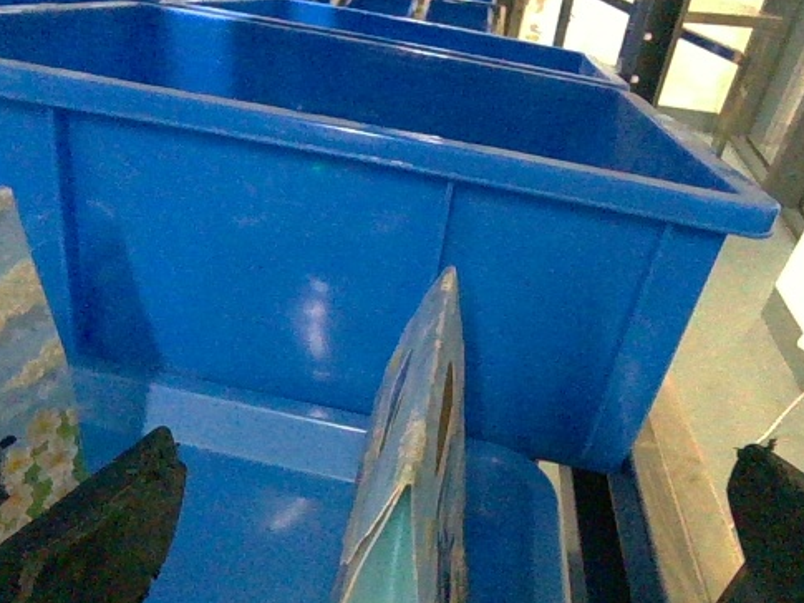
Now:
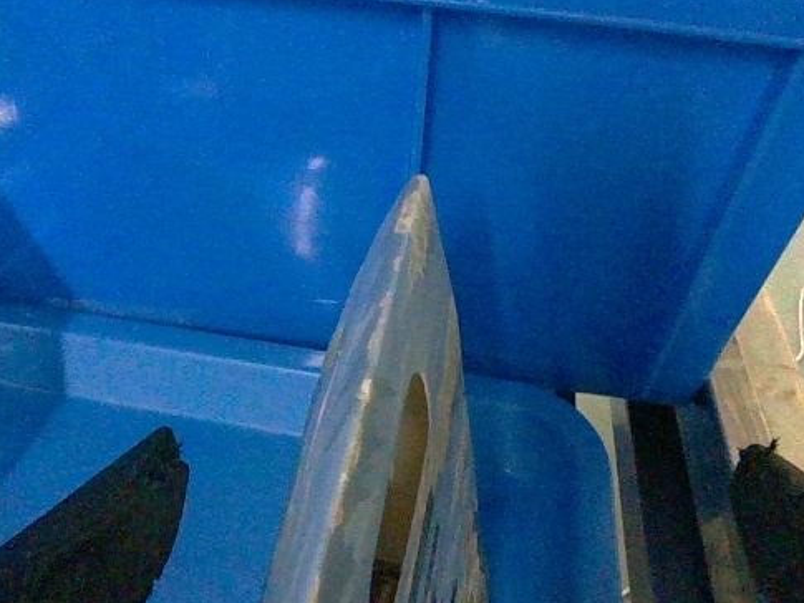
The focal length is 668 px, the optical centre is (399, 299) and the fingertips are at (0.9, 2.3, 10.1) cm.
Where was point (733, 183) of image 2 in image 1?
[635, 302]
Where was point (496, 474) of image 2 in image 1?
[476, 511]
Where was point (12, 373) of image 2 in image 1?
[109, 413]
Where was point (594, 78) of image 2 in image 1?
[551, 226]
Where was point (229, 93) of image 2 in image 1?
[295, 221]
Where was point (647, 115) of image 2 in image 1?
[582, 256]
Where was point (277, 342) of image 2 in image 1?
[293, 399]
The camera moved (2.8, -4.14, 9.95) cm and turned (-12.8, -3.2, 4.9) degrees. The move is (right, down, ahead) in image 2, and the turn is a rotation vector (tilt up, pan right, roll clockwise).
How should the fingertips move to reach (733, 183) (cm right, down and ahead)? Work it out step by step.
Same point in image 1: (635, 302)
Lens distortion: small
Without the rotation = (635, 302) rotated by (12.8, 3.2, -4.9) degrees = (678, 126)
Disparity in y = 126 - 183 = -57 px
Pixels from centre = 126 - 299 = -173 px
Depth = (focal length · move down - pixels from centre · move ahead) / disparity = (668 · (-4.14) - (-173) · 9.95) / (-57) = (-2765.52 - (-1721.35)) / (-57) = -1044.17 / (-57) = 18.3 cm
Right of the camera = (x - centre x) · depth / focal length = (733 - 399) · 18.3 / 668 = 9.2 cm
Down from the camera = (y - centre y) · depth / focal length = (183 - 299) · 18.3 / 668 = -3.2 cm
Offset = (right, down, depth) - fingertips = (9.2, -3.2, 18.3) - (0.9, 2.3, 10.1) = (8.3, -5.5, 8.2) cm
Between the fingers? no
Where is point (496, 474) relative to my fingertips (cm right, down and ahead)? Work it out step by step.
Same point in image 1: (476, 511)
Lens distortion: small
Without the rotation = (476, 511) rotated by (12.8, 3.2, -4.9) degrees = (521, 348)
Disparity in y = 348 - 474 = -126 px
Pixels from centre = 348 - 299 = 49 px
Depth = (focal length · move down - pixels from centre · move ahead) / disparity = (668 · (-4.14) - 49 · 9.95) / (-126) = (-2765.52 - 487.55) / (-126) = -3253.07 / (-126) = 25.8 cm
Right of the camera = (x - centre x) · depth / focal length = (496 - 399) · 25.8 / 668 = 3.7 cm
Down from the camera = (y - centre y) · depth / focal length = (474 - 299) · 25.8 / 668 = 6.8 cm
Offset = (right, down, depth) - fingertips = (3.7, 6.8, 25.8) - (0.9, 2.3, 10.1) = (2.8, 4.5, 15.7) cm
Between the fingers? no
